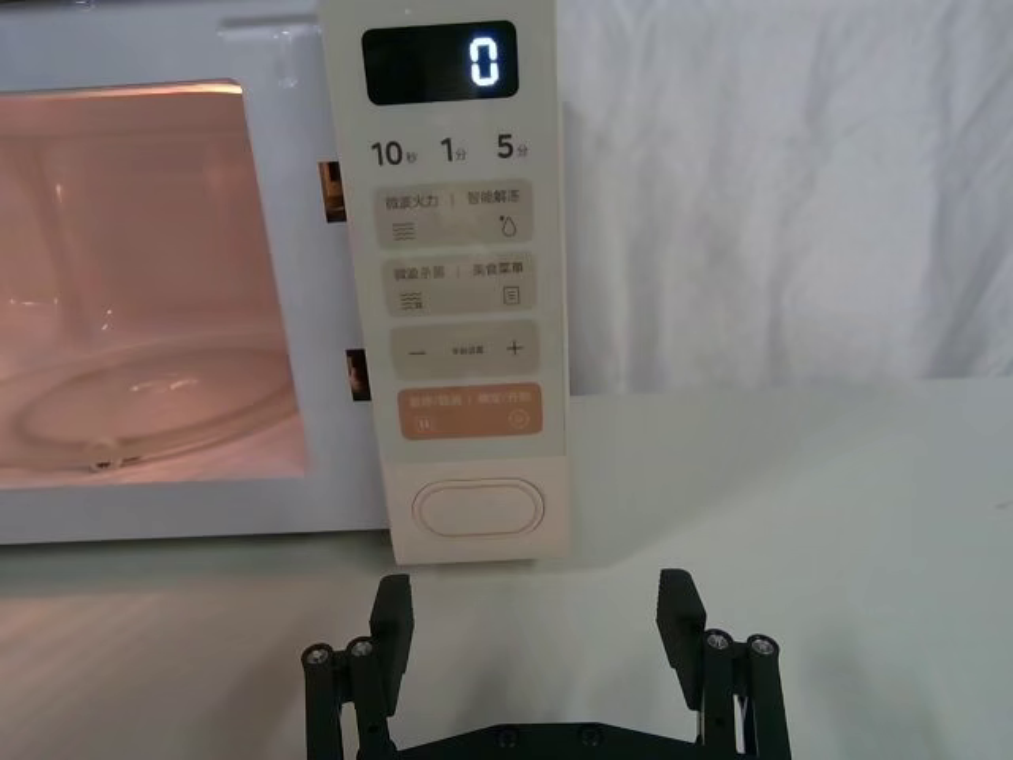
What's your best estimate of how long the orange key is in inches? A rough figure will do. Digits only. 2
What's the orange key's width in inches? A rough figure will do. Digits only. 1
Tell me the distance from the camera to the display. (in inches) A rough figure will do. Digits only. 8
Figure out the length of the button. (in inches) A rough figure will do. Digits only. 2
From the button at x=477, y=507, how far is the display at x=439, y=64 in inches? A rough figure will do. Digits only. 7
